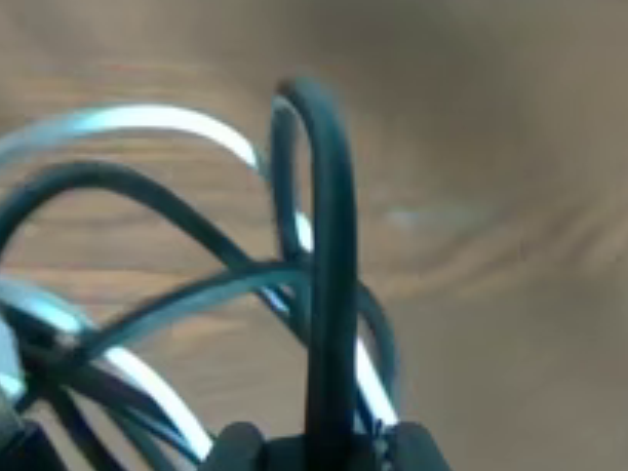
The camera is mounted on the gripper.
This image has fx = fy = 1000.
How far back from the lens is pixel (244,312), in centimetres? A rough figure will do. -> 48 cm
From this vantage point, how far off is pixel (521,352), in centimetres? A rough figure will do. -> 59 cm
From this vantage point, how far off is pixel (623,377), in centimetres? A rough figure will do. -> 65 cm
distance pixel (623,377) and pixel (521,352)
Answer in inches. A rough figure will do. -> 4 in
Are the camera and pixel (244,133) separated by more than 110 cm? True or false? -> false
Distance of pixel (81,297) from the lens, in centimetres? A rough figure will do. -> 43 cm
